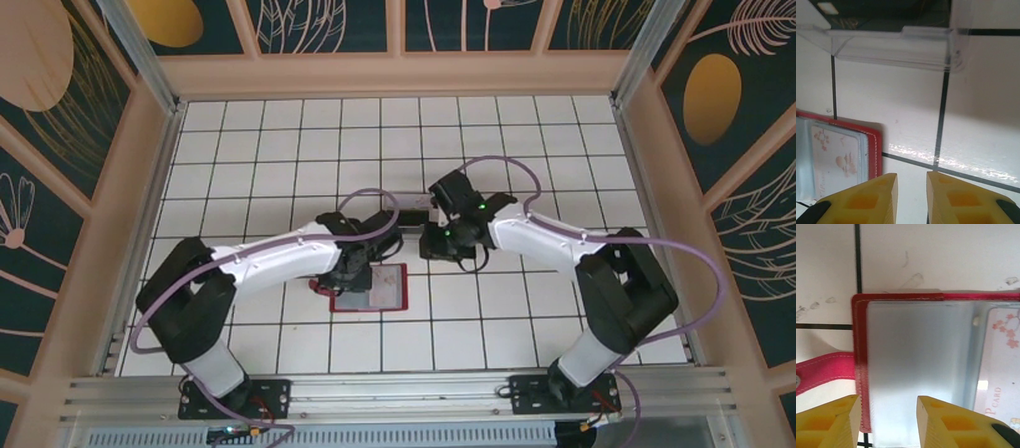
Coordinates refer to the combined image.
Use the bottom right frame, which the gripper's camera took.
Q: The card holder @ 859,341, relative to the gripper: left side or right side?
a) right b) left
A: b)
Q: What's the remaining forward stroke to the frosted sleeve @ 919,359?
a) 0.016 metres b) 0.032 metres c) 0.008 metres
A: b)
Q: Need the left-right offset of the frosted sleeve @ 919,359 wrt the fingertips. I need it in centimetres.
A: right: 2.0 centimetres
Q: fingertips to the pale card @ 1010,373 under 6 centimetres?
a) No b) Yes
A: a)
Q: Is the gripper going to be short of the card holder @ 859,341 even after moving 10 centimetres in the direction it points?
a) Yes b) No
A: b)
